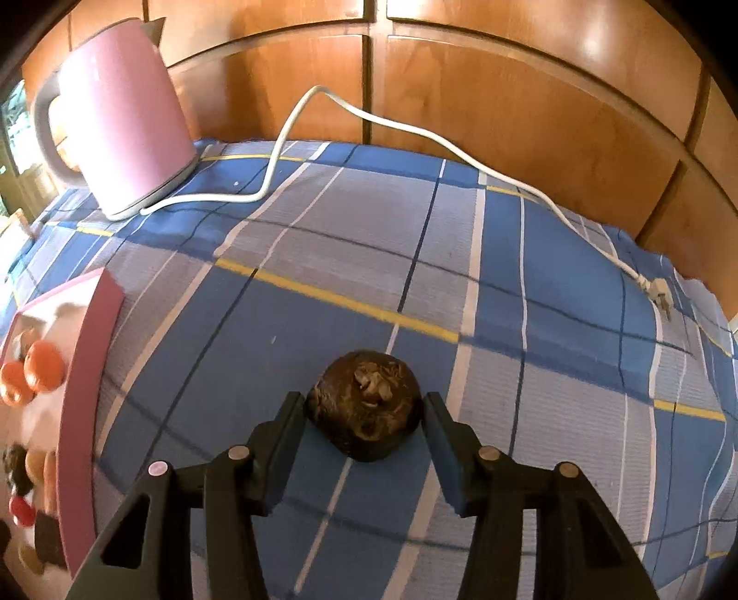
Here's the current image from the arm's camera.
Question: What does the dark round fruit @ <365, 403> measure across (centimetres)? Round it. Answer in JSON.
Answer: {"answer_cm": 4}

